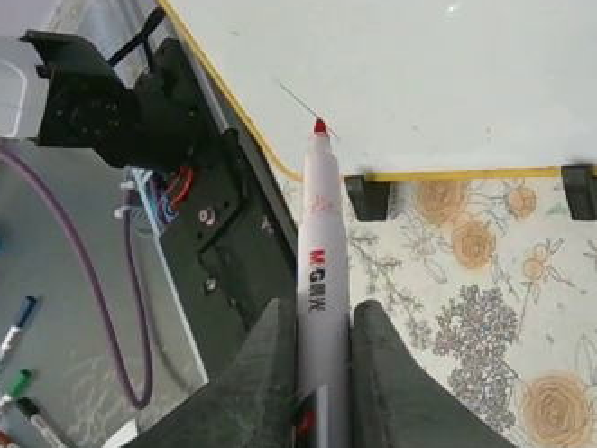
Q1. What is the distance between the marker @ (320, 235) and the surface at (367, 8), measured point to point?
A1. Approx. 25.5 cm

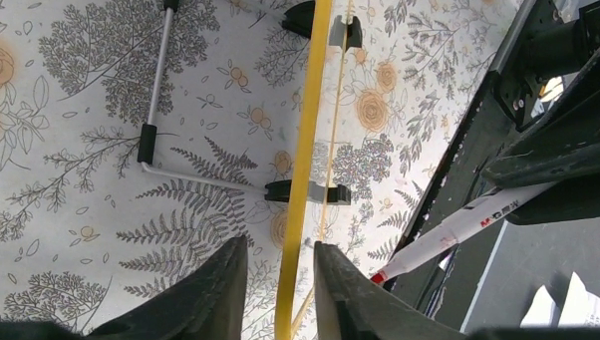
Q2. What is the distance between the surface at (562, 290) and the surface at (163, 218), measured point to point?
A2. Approx. 58.2 cm

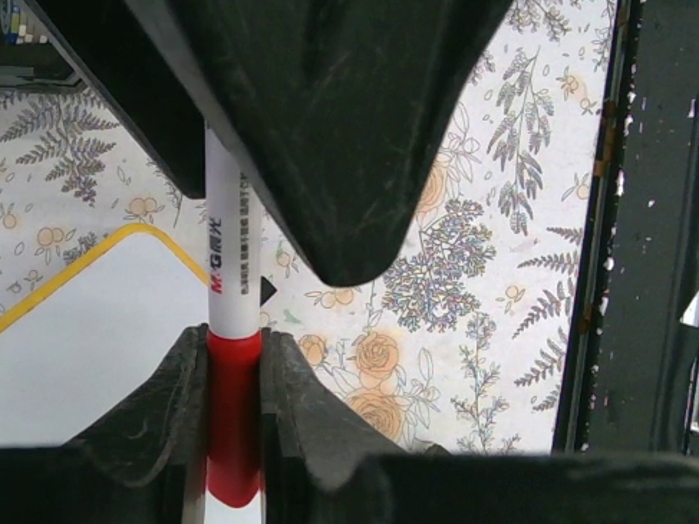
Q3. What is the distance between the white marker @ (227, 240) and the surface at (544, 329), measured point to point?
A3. Approx. 32.4 cm

